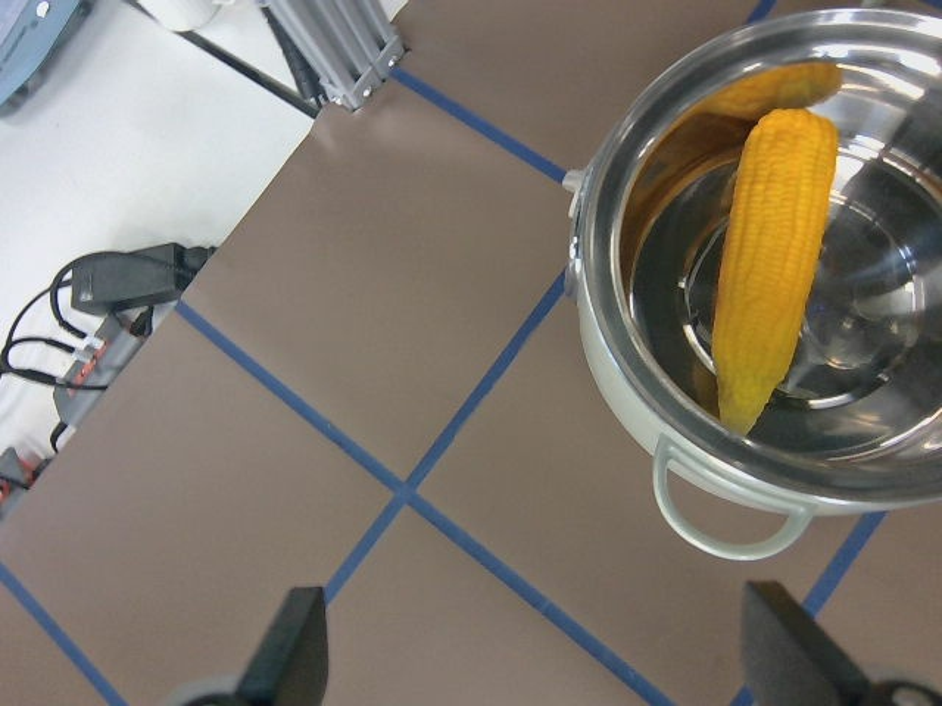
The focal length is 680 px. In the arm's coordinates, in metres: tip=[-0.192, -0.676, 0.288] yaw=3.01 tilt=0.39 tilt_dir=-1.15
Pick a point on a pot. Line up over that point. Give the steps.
Pot: pixel (880, 374)
Going straight down, the gripper lands at: (590, 541)
Error right in the image ≈ 0.166 m
Error up in the image ≈ 0.091 m
Image right, in the arm's axes = (cos(yaw), sin(yaw)) = (cos(3.01), sin(3.01)) = (-0.991, 0.131)
Image up, in the arm's axes = (-sin(yaw), cos(yaw)) = (-0.131, -0.991)
Move = error right × image right + error up × image up = 0.166 × (-0.991, 0.131) + 0.091 × (-0.131, -0.991) = (-0.176, -0.068) m
Goal = tip + move = (-0.192, -0.676) + (-0.176, -0.068) = (-0.368, -0.744) m
Distance to move = √((-0.176)² + (-0.068)²) = 0.189 m
Lined up to begin with (within 0.02 m)? 0.189 ≥ 0.02, so no
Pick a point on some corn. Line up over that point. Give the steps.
Corn: pixel (789, 153)
Going straight down, the gripper lands at: (590, 541)
Error right in the image ≈ 0.118 m
Error up in the image ≈ 0.202 m
Image right, in the arm's axes = (cos(yaw), sin(yaw)) = (cos(3.01), sin(3.01)) = (-0.991, 0.131)
Image up, in the arm's axes = (-sin(yaw), cos(yaw)) = (-0.131, -0.991)
Move = error right × image right + error up × image up = 0.118 × (-0.991, 0.131) + 0.202 × (-0.131, -0.991) = (-0.143, -0.185) m
Goal = tip + move = (-0.192, -0.676) + (-0.143, -0.185) = (-0.335, -0.861) m
Distance to move = √((-0.143)² + (-0.185)²) = 0.234 m
Lined up to begin with (within 0.02 m)? 0.234 ≥ 0.02, so no
